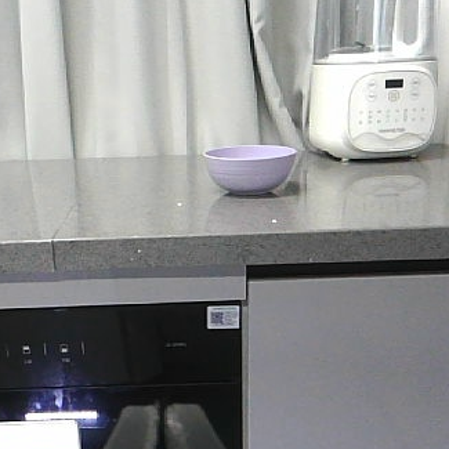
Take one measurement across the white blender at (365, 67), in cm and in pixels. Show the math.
Physical size ≈ 20.6 cm
Endpoints: (312, 67), (435, 67)
Apparent size = 435 - 312 = 123 px
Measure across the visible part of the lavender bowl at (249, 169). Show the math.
Physical size ≈ 11.6 cm
Endpoints: (207, 169), (290, 169)
Apparent size = 290 - 207 = 83 px
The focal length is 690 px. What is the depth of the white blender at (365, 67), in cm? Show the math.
Distance = focal length × physical size / apparent size = 690 × 20.6 / 123 = 115.6 cm
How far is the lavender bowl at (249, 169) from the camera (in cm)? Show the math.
Distance = focal length × physical size / apparent size = 690 × 11.6 / 83 = 96.4 cm
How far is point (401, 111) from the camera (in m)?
1.17
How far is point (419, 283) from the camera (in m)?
0.83
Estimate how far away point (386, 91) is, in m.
1.16
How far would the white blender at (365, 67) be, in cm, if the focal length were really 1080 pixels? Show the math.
Distance = focal length × physical size / apparent size = 1080 × 20.6 / 123 = 180.9 cm
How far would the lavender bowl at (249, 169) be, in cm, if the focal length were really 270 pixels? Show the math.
Distance = focal length × physical size / apparent size = 270 × 11.6 / 83 = 37.7 cm
